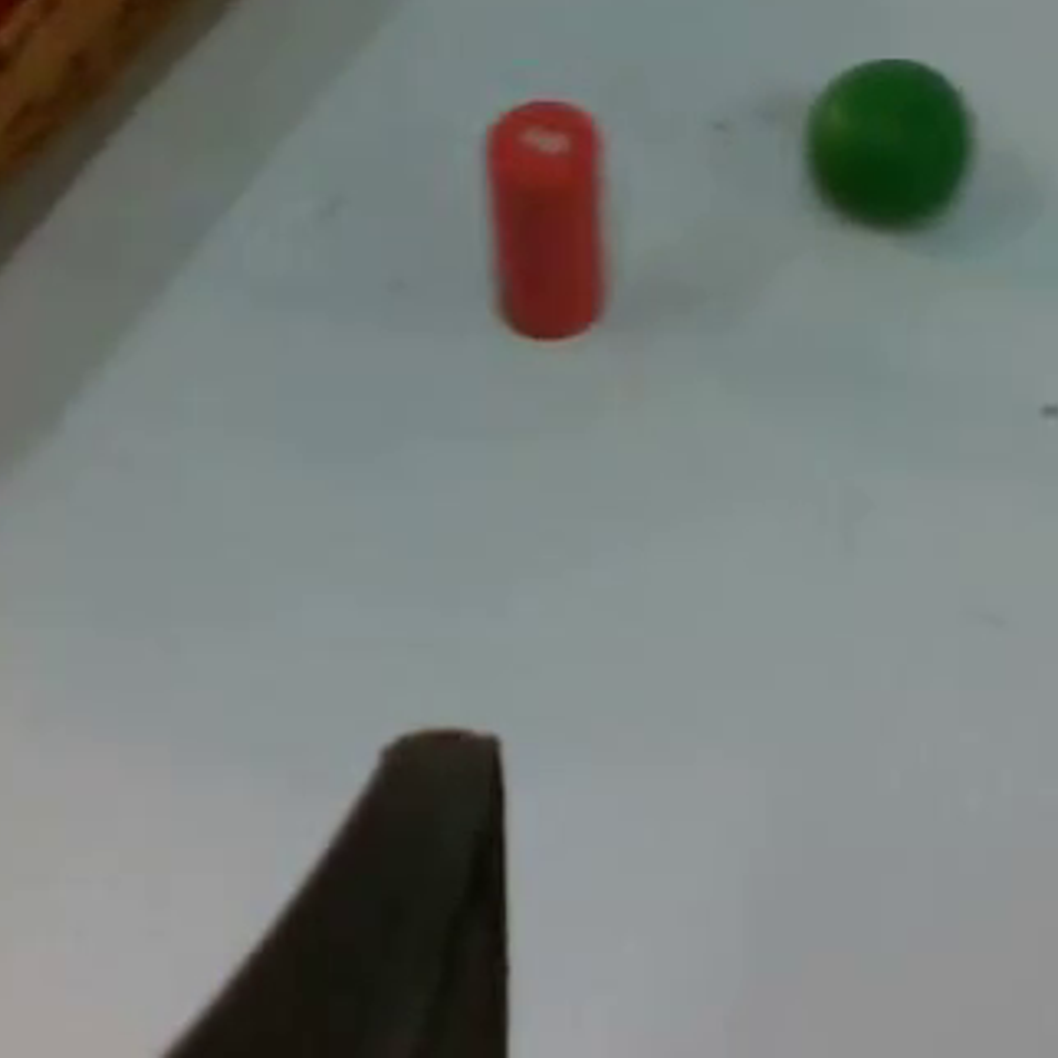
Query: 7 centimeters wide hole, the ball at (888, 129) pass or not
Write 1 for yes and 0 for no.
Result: 1
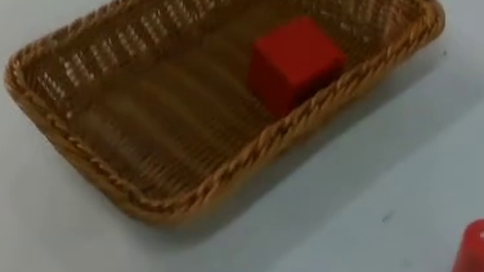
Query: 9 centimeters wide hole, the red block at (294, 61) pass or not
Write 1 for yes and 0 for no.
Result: 1
